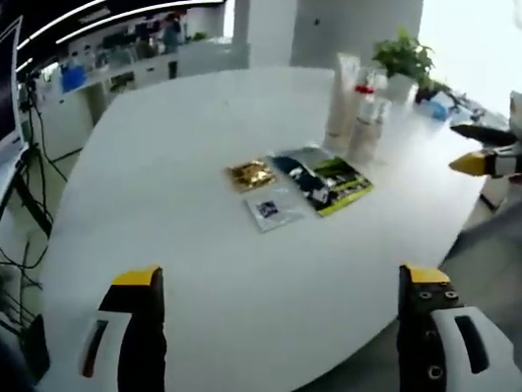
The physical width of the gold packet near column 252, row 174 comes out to 64 mm.
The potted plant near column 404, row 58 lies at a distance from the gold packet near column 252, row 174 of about 962 mm.
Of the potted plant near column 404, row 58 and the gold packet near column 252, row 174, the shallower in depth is the gold packet.
